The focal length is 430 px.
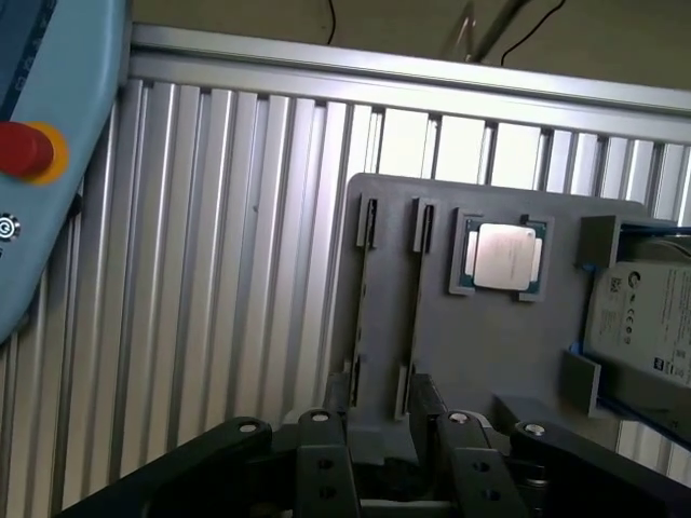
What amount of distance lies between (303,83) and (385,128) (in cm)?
6.5

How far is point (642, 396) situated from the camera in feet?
0.761

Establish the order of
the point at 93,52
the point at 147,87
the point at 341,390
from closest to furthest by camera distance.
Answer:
the point at 341,390 < the point at 93,52 < the point at 147,87

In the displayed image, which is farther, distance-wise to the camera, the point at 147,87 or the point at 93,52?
the point at 147,87

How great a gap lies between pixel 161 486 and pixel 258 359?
22.7 cm

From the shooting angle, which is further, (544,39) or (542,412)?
(544,39)

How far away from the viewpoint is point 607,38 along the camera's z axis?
3.649 ft

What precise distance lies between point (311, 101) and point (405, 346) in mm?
182

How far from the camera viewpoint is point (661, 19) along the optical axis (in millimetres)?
1112

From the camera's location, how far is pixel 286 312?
30.1 cm

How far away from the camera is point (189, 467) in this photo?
0.084 meters

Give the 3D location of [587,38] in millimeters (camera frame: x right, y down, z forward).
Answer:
(644, -598, 1112)

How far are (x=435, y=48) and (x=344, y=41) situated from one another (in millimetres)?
239

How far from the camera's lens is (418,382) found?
143mm

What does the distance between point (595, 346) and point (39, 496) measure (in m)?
0.403

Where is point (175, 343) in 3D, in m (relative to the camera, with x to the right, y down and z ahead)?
(-0.120, 0.057, 0.301)

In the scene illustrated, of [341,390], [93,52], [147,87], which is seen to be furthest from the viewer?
[147,87]

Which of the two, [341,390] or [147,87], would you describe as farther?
[147,87]

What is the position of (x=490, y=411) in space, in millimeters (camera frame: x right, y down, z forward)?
(103, 104, 297)

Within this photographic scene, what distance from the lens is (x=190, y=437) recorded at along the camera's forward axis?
0.994 ft

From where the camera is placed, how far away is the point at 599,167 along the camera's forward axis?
30.0cm

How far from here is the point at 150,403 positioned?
0.993ft

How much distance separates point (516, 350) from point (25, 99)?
34.9 cm
